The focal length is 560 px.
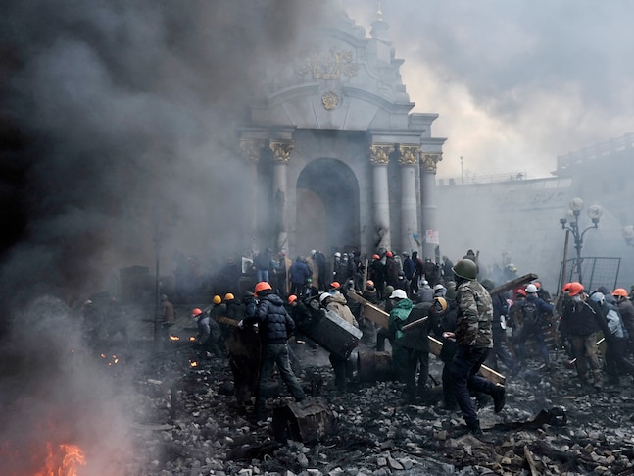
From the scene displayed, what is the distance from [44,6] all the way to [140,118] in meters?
1.75

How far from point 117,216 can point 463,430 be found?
17.2 feet

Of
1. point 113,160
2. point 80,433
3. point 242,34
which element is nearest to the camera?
point 80,433

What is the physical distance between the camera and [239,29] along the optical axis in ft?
28.3

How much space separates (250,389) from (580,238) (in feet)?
49.4

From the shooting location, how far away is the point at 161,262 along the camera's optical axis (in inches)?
512

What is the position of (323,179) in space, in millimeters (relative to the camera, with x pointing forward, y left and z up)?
(27201, -328, 2853)

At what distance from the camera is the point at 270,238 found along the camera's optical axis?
22.8 metres

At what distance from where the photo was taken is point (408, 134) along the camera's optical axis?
25017 millimetres

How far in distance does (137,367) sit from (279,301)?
4.91 meters

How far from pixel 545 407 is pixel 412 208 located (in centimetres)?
1688

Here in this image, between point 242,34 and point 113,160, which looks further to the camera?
point 242,34

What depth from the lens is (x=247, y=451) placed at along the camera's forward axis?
654 cm

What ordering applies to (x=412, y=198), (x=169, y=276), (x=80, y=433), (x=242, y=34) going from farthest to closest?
(x=412, y=198)
(x=169, y=276)
(x=242, y=34)
(x=80, y=433)

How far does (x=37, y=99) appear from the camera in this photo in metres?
6.21

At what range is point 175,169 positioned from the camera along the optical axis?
8.59 metres

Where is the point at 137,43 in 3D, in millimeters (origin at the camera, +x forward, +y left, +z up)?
(7298, 2353, 2545)

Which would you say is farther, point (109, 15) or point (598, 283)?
point (598, 283)

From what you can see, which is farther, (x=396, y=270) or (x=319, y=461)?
(x=396, y=270)

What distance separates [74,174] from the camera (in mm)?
6687

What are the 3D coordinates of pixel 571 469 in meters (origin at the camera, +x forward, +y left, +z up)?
(5.79, -2.60, -2.36)

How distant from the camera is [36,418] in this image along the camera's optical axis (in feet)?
18.6

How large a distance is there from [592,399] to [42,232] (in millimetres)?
8593
